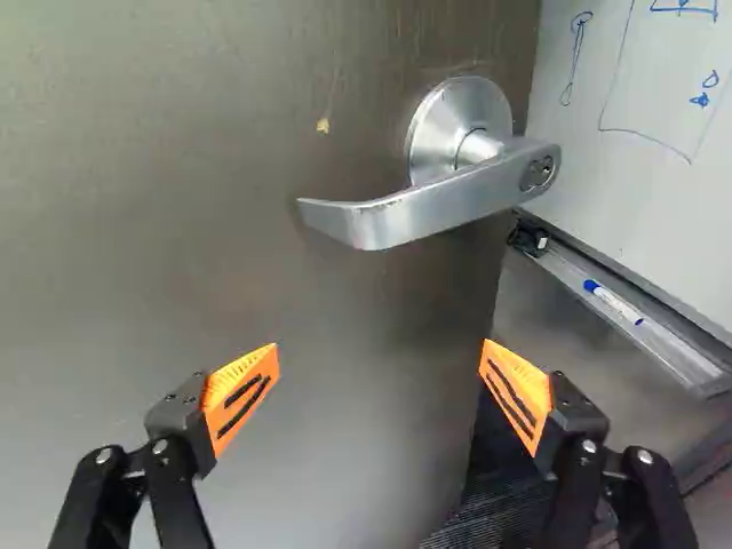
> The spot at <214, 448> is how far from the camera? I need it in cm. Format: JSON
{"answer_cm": 12.2}
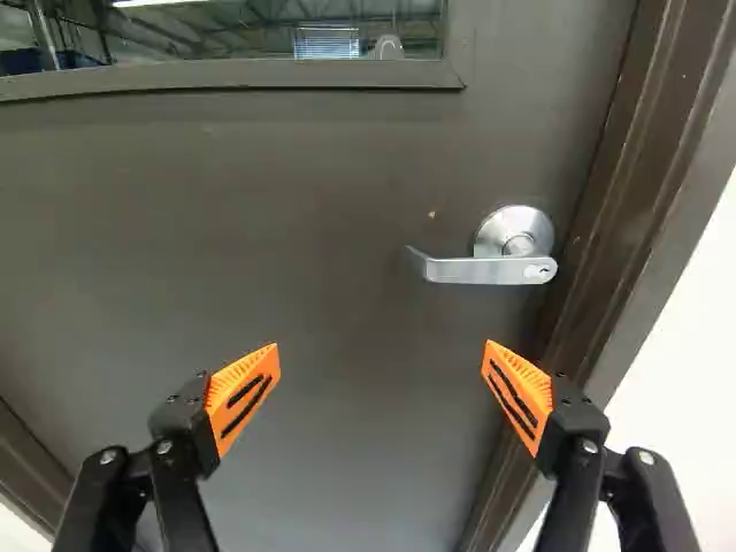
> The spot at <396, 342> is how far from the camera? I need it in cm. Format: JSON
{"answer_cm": 37.3}
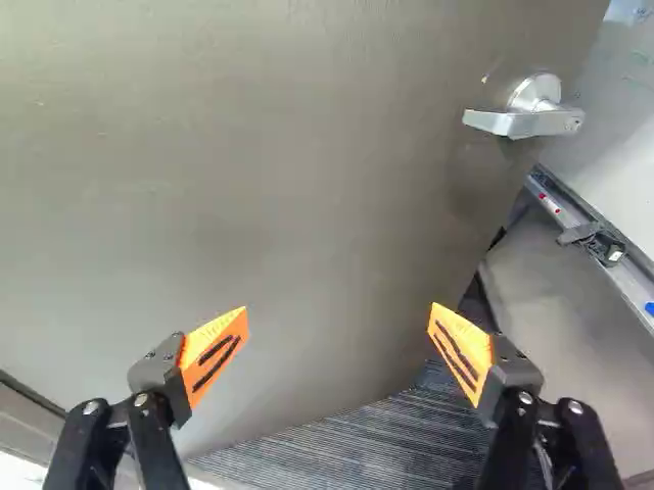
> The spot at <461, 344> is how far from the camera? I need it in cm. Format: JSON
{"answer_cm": 13.7}
